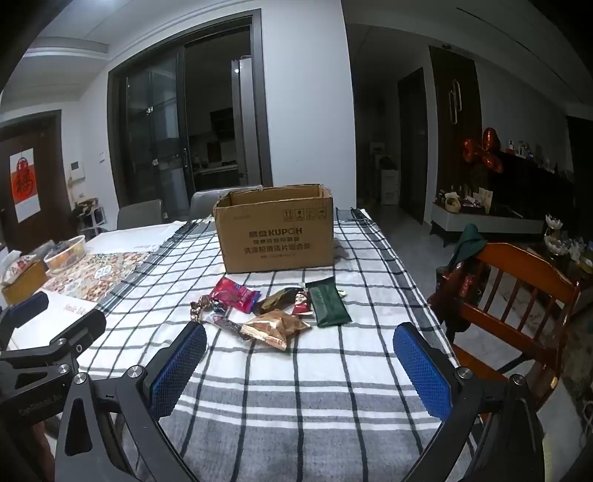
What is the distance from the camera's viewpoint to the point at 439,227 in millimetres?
2248

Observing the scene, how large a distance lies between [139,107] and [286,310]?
2.238 metres

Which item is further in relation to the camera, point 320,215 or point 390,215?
point 390,215

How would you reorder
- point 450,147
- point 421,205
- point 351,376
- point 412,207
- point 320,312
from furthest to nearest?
point 412,207 → point 421,205 → point 450,147 → point 320,312 → point 351,376

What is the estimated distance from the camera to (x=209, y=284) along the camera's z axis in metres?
0.447

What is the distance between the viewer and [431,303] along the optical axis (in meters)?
0.469

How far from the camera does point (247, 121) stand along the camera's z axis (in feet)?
4.899

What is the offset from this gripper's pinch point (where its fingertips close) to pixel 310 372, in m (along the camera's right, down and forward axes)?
(0.012, 0.108, 0.127)

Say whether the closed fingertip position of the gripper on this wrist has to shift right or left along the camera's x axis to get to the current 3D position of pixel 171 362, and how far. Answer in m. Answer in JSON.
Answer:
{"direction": "left", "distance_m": 0.051}

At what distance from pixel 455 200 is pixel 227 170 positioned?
319.4 cm

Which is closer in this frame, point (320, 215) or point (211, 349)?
point (211, 349)

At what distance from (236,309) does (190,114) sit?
4.063 m

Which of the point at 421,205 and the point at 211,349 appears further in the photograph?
the point at 421,205

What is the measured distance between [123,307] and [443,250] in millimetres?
2516

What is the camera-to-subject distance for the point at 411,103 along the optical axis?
2.368m

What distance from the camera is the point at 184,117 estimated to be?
4.635ft

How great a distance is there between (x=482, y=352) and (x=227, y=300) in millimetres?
1330

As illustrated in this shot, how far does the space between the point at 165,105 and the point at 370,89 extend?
10.343 ft

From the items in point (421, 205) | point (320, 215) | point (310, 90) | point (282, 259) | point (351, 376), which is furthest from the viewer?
point (421, 205)

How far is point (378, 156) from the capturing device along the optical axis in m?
3.393

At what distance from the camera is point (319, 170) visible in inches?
59.48

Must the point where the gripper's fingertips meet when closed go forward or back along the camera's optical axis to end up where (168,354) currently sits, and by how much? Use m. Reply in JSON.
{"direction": "back", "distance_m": 0.055}

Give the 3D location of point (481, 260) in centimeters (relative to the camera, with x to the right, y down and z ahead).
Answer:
(43.6, 1.2, 42.3)

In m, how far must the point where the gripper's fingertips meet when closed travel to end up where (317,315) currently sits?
0.217

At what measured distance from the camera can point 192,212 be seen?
0.941 meters

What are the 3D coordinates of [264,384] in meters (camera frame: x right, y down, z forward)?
(-0.043, 0.156, 0.242)

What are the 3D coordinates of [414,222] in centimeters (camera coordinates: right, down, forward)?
(154.0, -44.9, 279.5)
